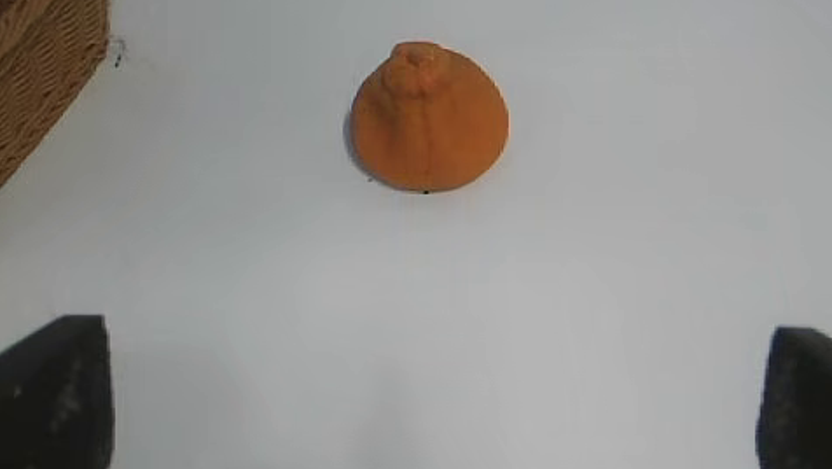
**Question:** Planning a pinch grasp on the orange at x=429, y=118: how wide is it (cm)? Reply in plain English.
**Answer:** Edge to edge, the orange at x=429, y=118 spans 9.2 cm.

